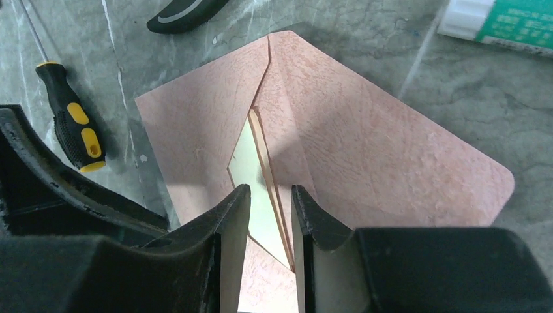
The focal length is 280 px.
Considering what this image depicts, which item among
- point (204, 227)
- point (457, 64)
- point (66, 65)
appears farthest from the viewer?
point (66, 65)

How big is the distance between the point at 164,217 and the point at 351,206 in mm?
147

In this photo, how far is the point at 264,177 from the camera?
15.9 cm

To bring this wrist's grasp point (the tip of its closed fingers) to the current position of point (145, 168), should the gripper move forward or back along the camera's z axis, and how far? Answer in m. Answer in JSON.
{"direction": "forward", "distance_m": 0.059}

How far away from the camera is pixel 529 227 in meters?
0.113

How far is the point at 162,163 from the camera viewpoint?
196 millimetres

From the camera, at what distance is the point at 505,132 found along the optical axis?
0.108m

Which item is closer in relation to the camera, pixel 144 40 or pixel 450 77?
pixel 450 77

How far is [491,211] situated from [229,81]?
13.5 cm

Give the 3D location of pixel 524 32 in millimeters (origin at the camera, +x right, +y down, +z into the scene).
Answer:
(74, -37, 85)

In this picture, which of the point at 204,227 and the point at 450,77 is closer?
the point at 204,227

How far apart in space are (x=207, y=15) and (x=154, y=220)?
0.140 m

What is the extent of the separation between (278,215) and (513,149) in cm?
11.3

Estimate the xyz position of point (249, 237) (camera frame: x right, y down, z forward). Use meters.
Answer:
(-0.020, 0.052, 0.178)

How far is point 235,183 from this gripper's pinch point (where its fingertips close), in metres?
0.030

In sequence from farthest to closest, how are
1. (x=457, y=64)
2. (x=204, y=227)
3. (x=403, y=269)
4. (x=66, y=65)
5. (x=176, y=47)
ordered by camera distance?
(x=66, y=65)
(x=176, y=47)
(x=457, y=64)
(x=204, y=227)
(x=403, y=269)

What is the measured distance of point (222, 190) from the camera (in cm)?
17.6

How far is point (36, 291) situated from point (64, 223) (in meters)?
0.120

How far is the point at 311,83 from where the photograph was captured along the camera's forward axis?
132 mm

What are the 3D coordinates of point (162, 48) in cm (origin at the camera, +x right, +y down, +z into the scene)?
(-7.2, -6.4, 17.0)

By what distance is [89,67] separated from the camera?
20.4cm

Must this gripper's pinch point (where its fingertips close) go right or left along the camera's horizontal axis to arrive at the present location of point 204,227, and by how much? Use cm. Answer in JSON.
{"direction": "left", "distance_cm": 1.8}

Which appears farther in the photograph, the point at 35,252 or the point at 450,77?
the point at 450,77

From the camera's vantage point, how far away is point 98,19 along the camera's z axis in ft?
0.612

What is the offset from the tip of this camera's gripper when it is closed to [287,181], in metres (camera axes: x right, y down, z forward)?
(0.009, -0.004, 0.004)

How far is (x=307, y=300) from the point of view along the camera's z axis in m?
0.070
